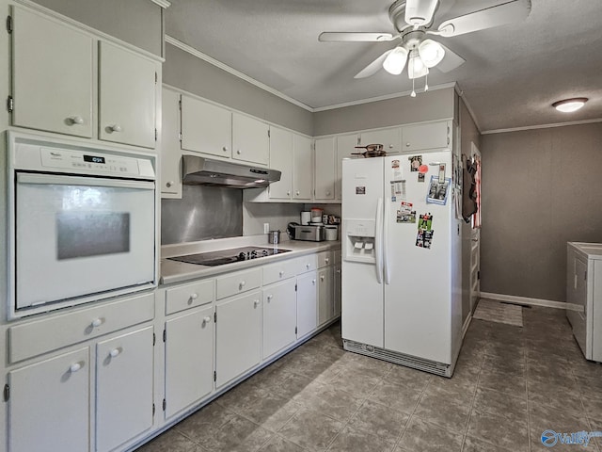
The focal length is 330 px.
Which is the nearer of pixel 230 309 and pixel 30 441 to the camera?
pixel 30 441

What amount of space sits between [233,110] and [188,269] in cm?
152

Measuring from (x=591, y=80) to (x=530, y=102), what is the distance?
0.61 metres

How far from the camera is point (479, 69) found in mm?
2836

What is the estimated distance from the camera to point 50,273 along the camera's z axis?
1.45 m

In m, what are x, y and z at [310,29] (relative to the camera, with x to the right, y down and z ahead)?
(0.07, -1.32, 2.24)

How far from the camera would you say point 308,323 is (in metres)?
3.28

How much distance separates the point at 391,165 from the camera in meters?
2.83

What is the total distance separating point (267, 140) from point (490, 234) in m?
3.72

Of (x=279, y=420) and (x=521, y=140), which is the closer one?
(x=279, y=420)

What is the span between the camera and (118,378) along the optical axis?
1.70 metres

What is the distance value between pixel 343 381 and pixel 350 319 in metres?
0.64

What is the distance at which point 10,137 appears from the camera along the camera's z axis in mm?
1330

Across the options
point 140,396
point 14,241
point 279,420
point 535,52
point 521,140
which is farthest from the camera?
point 521,140

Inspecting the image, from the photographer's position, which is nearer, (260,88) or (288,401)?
(288,401)

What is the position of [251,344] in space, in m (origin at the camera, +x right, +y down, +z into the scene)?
(-0.38, 0.91, 2.56)

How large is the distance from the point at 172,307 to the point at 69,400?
62cm

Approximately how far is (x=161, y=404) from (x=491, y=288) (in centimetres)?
481

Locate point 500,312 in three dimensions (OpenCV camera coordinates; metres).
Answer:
(2.63, 1.13, 4.37)

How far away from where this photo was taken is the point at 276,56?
2.66 meters

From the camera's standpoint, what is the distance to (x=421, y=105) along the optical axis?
3344 millimetres

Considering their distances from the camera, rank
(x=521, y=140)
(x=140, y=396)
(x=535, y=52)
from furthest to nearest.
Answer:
(x=521, y=140) → (x=535, y=52) → (x=140, y=396)

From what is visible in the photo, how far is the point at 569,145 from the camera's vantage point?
176 inches
